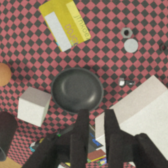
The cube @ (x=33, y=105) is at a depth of 22 centimetres.
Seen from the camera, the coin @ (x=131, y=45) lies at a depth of 21 centimetres.
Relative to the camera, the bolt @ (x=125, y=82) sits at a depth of 23 centimetres.
